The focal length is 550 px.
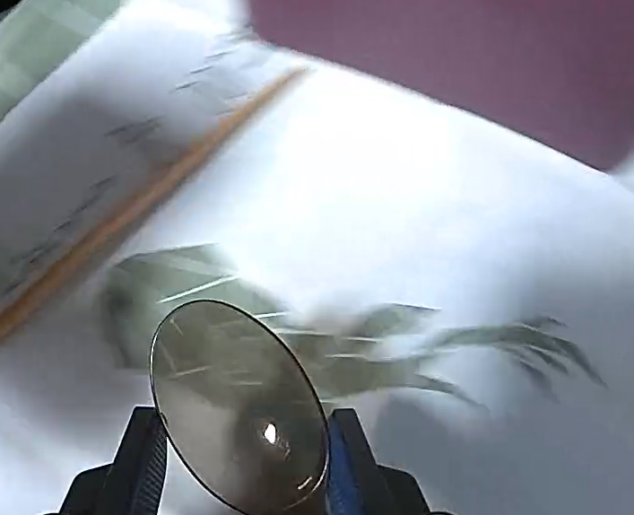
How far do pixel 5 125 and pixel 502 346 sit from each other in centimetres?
21.8

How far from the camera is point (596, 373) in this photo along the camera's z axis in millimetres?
163

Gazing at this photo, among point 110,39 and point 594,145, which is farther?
point 110,39

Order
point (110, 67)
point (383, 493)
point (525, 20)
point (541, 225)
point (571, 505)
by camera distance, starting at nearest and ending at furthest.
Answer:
point (383, 493), point (571, 505), point (525, 20), point (541, 225), point (110, 67)

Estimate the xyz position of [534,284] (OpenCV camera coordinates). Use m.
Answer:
(0.075, 0.009, 0.179)

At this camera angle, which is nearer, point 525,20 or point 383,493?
point 383,493

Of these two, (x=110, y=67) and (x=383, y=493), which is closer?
(x=383, y=493)

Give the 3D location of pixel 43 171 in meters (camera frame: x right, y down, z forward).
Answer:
(-0.109, -0.036, 0.201)

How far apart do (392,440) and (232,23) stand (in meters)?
0.194

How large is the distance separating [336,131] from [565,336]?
0.368 ft

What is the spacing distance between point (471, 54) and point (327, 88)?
2.43 inches

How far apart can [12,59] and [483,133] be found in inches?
8.45

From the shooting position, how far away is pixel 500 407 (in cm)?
15.9

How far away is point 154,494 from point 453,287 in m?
0.116

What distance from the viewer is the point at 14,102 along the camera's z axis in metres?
0.215

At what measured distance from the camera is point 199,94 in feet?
0.721

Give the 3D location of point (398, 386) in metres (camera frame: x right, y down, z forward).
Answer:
(0.025, 0.038, 0.162)

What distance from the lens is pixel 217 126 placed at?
0.694ft

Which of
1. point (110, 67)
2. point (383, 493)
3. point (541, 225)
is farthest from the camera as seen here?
point (110, 67)

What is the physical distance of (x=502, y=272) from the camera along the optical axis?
181mm

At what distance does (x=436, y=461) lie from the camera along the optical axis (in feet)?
0.495

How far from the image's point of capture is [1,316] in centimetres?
17.0

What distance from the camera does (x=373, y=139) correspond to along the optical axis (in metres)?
0.208
